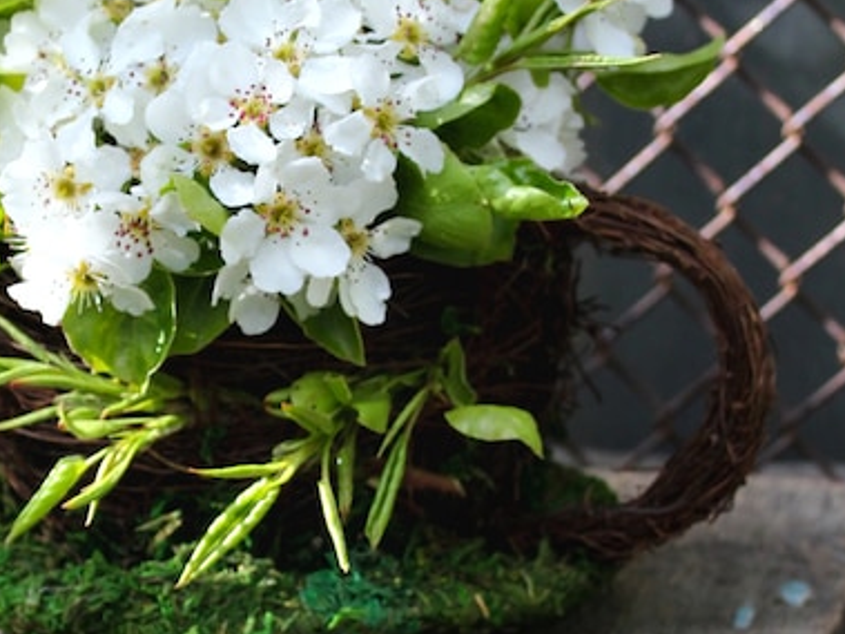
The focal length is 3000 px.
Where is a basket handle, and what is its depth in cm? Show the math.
Pixel: (727, 391)
Opposite edges: (674, 534), (687, 226)
Size in pixels = √((687 − 674)² + (534 − 226)²) = 308 px
Physical size ≈ 8.8 cm
Distance = focal length × physical size / size in pixels = 3000 × 8.8 / 308 = 85.7 cm
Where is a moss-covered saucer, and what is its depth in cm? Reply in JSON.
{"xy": [244, 592], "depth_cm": 82.9}
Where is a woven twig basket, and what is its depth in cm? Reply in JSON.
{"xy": [502, 373], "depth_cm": 85.3}
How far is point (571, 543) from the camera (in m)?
0.87
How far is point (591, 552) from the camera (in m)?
0.87
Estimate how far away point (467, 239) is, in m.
0.80
